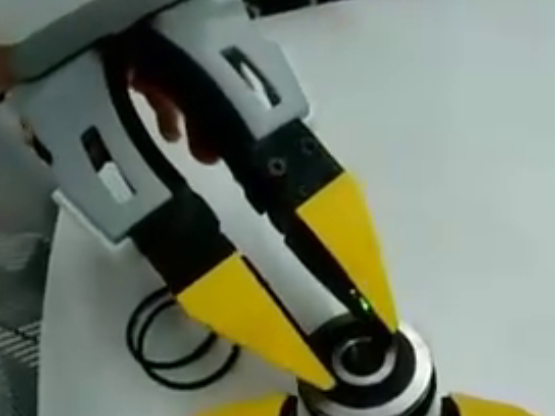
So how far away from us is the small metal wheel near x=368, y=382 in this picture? Close to 11.6 cm.
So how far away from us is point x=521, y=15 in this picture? Close to 41.8 cm.
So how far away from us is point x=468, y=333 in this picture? Close to 14.2 cm.
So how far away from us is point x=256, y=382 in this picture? Close to 14.7 cm.
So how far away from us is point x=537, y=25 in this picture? Close to 38.3 cm.
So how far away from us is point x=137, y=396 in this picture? Close to 15.0 cm.
